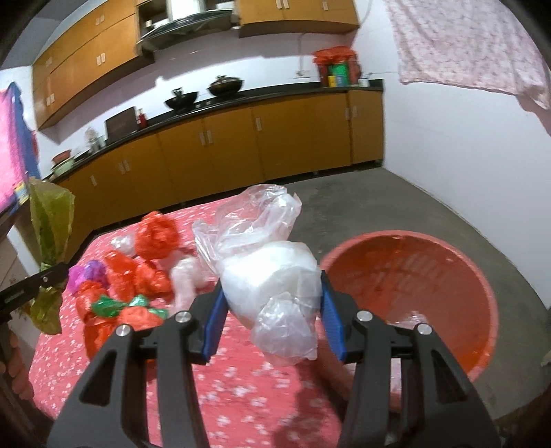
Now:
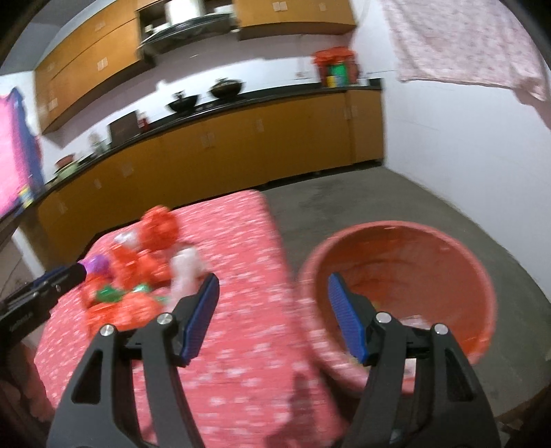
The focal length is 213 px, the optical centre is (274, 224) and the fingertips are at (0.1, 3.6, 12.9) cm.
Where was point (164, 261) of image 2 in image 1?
[162, 271]
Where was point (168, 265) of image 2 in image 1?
[167, 276]
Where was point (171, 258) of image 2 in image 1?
[169, 269]
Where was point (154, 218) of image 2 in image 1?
[151, 226]
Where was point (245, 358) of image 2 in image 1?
[249, 376]
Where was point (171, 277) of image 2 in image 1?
[170, 288]
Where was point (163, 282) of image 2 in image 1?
[162, 294]
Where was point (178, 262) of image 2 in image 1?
[176, 273]
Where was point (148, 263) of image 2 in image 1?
[145, 273]
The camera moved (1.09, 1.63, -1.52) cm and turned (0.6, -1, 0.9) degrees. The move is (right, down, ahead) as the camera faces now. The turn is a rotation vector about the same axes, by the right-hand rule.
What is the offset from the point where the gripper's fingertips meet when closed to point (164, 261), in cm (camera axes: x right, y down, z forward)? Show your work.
Match in image 1: (162, 271)
Lens distortion: too large to triangulate
Depth: about 29.3 cm
Right of the camera: about -17.0 cm
Down from the camera: about 5.6 cm
From the fingertips = (right, down, depth) - fingertips = (-17.0, 5.6, 29.3) - (0.1, 3.6, 12.9) = (-17.1, 2.0, 16.4) cm
Between the fingers? no
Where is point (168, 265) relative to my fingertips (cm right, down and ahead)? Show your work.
Match in image 1: (167, 276)
Lens distortion: too large to triangulate
Depth: about 28.3 cm
Right of the camera: about -15.7 cm
Down from the camera: about 6.1 cm
From the fingertips = (right, down, depth) - fingertips = (-15.7, 6.1, 28.3) - (0.1, 3.6, 12.9) = (-15.8, 2.5, 15.4) cm
Between the fingers? no
